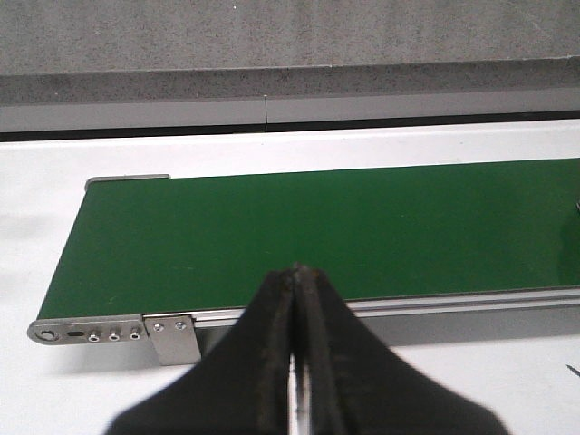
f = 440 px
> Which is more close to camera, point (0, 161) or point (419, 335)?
Point (419, 335)
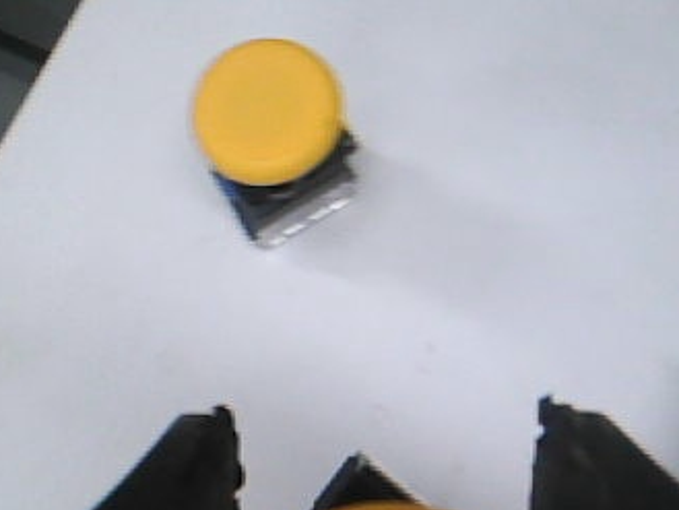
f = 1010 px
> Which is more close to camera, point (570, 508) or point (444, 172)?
Point (570, 508)
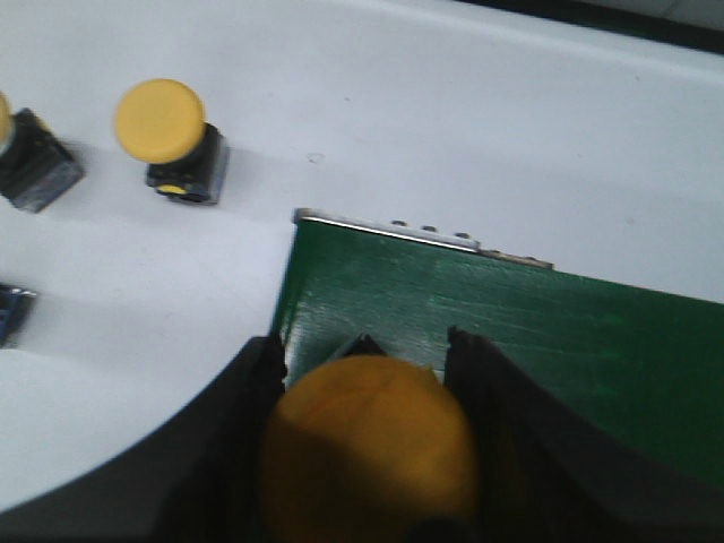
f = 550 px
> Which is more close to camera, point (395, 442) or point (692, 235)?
Point (395, 442)
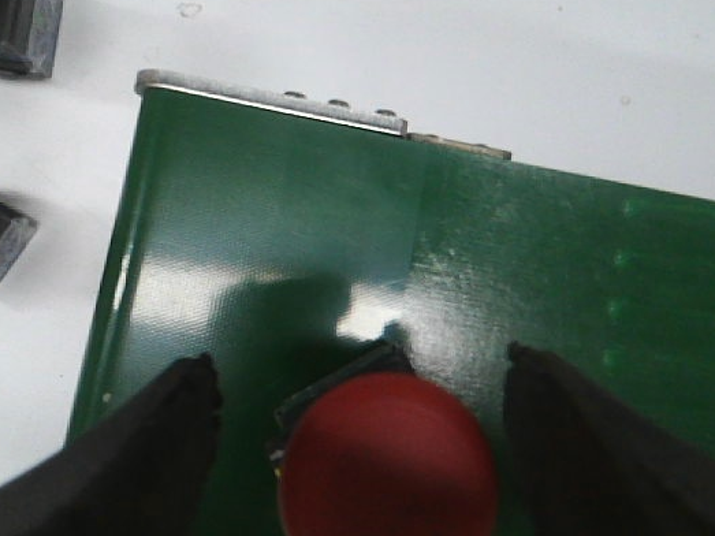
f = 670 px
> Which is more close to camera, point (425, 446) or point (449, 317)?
Point (425, 446)
